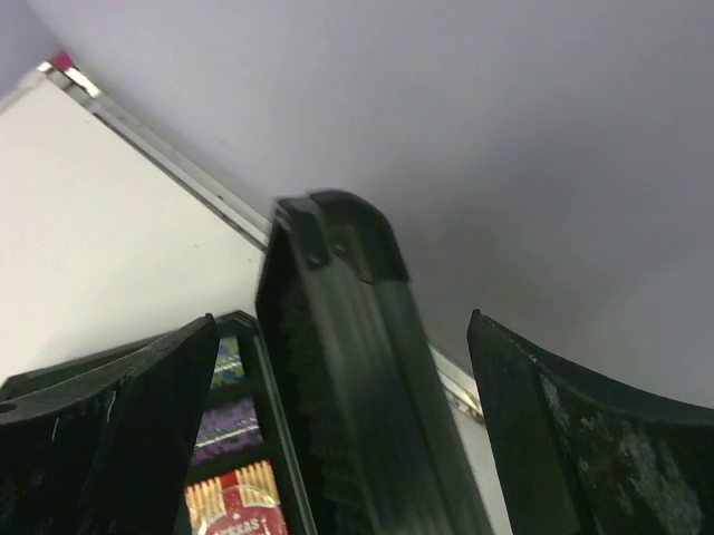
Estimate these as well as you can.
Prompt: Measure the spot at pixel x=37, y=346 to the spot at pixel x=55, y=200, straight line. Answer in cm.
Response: Around 14.6 cm, point to point.

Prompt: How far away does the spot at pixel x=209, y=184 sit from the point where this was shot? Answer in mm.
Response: 460 mm from the camera.

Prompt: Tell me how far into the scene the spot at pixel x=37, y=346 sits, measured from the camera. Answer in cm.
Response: That's 39.8 cm.

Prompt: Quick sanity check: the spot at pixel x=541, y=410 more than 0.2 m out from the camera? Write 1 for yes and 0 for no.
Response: 0

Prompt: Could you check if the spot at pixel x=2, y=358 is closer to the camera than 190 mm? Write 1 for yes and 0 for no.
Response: 0

